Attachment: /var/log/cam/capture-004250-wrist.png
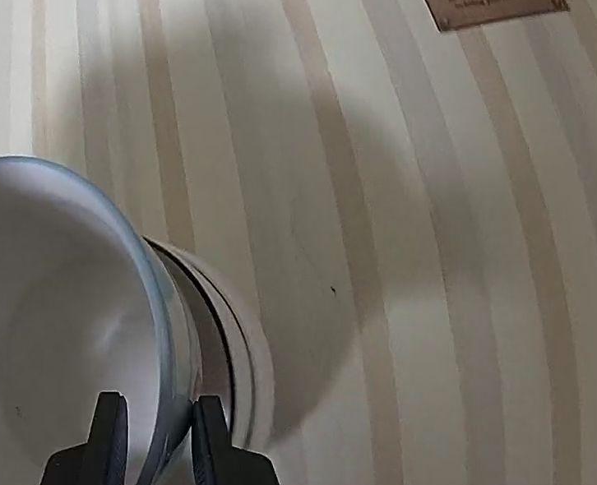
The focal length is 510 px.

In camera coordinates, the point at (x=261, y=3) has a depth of 0.247 m.
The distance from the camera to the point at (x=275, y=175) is 0.230 m.
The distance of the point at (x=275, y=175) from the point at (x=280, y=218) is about 0.020 m.
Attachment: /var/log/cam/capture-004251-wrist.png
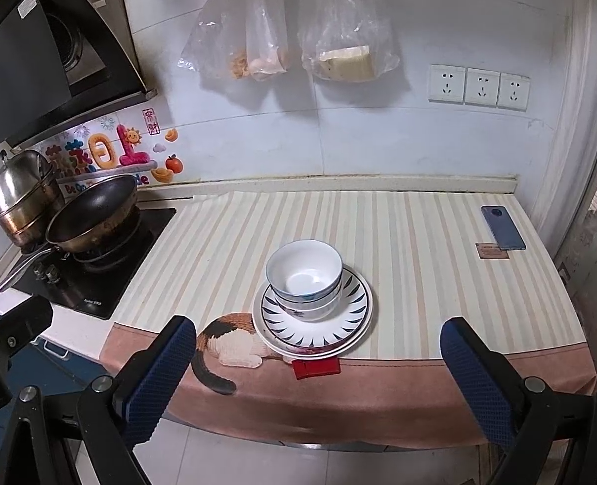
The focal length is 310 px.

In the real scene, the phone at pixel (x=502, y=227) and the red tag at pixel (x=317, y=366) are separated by 0.533 m, point to point.
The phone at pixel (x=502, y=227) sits 0.609 m from the camera.
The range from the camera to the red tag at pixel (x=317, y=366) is 0.453 m.
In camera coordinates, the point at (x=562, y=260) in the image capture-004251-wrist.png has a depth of 0.580 m.
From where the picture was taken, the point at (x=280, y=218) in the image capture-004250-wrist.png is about 0.226 m away.
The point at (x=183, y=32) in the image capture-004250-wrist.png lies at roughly 0.256 m from the camera.
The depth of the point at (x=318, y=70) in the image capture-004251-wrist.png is 0.537 m.
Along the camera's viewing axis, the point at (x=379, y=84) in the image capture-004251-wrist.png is 0.599 m out.
